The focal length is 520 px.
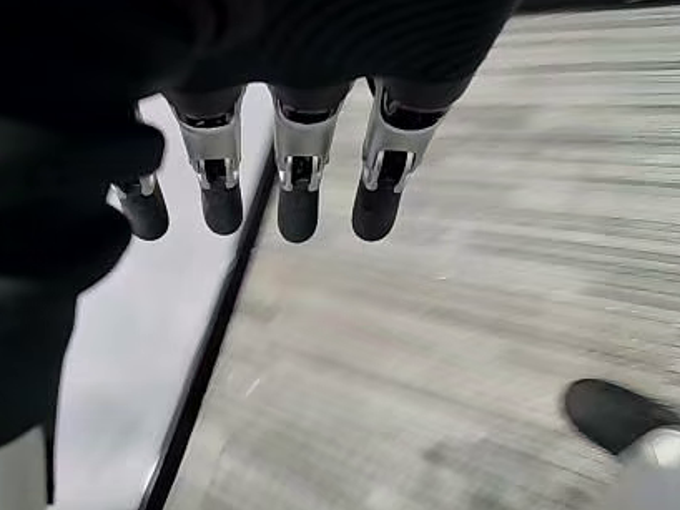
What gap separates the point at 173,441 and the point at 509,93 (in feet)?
2.237

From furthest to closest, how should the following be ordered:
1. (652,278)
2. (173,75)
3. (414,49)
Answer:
(652,278) → (414,49) → (173,75)

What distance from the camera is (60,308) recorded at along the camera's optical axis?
61 mm

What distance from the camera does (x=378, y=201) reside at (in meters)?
0.168

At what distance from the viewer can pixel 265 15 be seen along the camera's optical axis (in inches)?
3.08

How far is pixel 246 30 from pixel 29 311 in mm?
50

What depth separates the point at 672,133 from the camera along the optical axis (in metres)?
0.674

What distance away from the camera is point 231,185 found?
0.174 meters

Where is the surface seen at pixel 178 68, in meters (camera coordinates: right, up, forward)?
(-0.021, 0.024, 0.069)

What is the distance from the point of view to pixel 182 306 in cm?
71.1

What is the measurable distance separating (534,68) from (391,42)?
74.5 centimetres

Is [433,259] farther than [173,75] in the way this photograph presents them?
Yes

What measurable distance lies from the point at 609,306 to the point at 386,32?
2.049 ft

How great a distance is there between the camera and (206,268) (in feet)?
2.409

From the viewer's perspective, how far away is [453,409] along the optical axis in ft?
2.175

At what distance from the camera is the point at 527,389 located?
25.17 inches

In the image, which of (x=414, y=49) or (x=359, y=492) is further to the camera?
(x=359, y=492)

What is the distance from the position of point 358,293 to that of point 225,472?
0.341 metres

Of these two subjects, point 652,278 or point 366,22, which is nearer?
point 366,22

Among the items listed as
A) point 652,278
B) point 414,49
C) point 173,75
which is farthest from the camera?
point 652,278

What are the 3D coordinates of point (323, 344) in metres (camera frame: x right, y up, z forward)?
(-0.024, -0.132, 0.765)

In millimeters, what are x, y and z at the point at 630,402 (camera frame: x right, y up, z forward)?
(299, -156, 583)

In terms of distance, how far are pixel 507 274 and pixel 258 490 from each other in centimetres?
45.2
